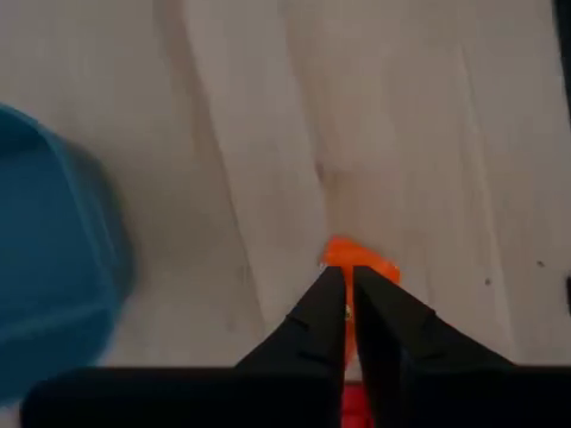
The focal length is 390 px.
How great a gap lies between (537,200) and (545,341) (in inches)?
3.44

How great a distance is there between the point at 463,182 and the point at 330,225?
0.261 ft

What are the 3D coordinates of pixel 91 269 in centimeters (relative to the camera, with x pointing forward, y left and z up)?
(20.1, 9.9, -2.8)

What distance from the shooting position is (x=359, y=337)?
9.2 centimetres

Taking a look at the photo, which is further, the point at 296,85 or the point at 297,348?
the point at 296,85

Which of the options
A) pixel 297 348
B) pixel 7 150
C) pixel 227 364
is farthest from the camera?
pixel 227 364

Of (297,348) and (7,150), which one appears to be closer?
(297,348)

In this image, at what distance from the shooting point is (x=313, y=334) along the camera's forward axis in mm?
67

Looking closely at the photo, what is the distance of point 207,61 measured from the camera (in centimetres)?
19.5

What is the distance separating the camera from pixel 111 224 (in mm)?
200

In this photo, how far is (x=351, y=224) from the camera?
8.21 inches

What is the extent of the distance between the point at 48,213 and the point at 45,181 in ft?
0.052

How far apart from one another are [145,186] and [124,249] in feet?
0.113

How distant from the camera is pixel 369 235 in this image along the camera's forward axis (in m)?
0.210

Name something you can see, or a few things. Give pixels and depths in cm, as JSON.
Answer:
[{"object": "orange candy", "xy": [355, 257], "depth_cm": 20.4}]

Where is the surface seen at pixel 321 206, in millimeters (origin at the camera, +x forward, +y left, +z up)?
(206, -20, 4)

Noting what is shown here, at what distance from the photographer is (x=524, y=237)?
0.216 metres

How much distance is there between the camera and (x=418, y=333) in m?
0.065
